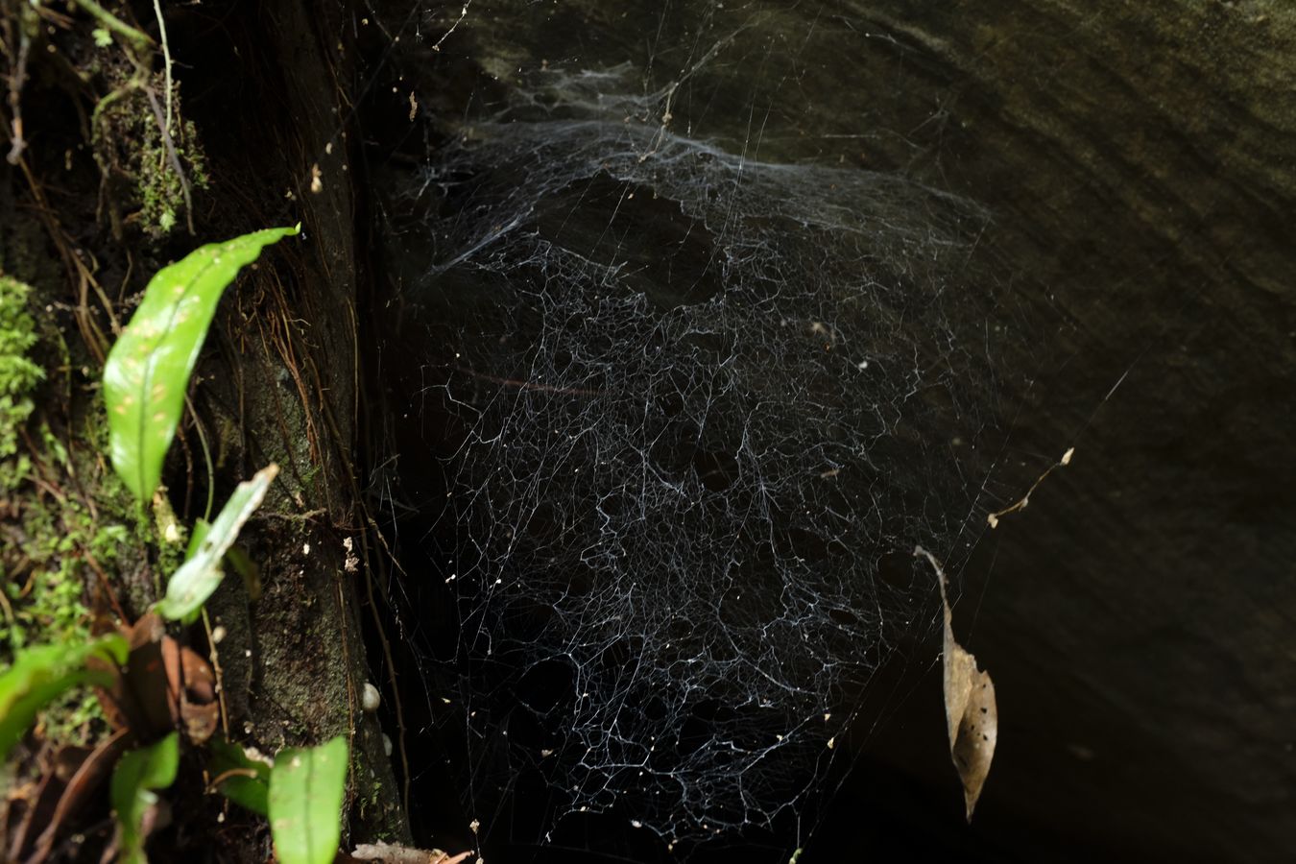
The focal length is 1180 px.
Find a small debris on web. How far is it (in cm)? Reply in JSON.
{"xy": [1030, 492], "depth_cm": 33.1}
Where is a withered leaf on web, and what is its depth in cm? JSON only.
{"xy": [966, 705], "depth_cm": 29.2}
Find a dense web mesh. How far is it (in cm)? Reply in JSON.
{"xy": [677, 447], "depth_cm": 32.0}
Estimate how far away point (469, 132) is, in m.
0.33
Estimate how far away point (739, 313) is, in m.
0.32
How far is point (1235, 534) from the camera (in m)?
0.36
